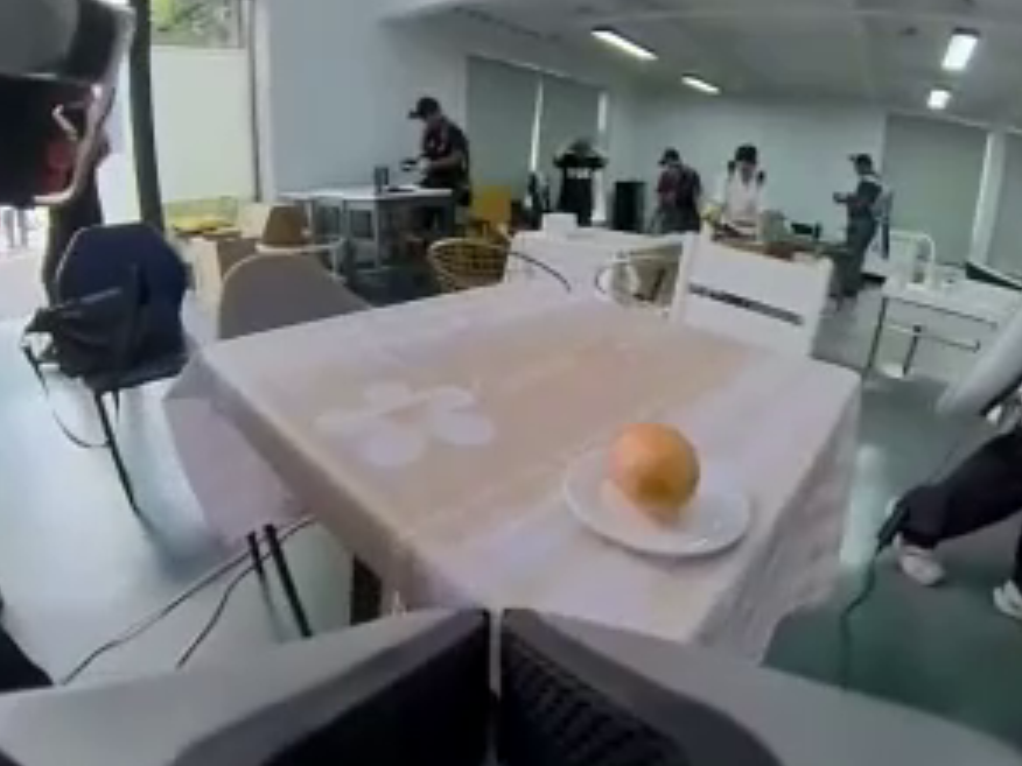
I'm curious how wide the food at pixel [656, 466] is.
roughly 2.9 in
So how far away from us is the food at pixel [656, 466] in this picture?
roughly 14.9 in
